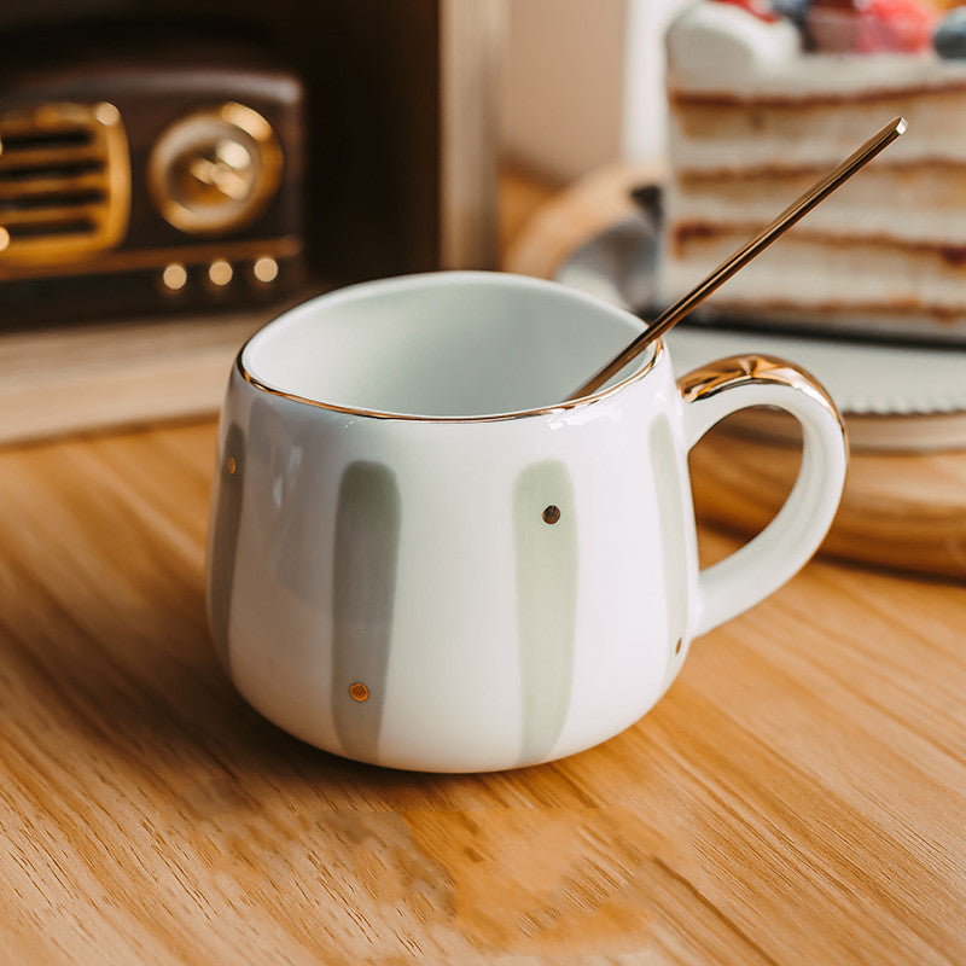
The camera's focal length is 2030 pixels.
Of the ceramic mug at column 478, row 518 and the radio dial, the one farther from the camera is the radio dial.
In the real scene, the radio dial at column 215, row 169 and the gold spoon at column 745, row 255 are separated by 208 mm, point to point.
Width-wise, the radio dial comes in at 34 mm.
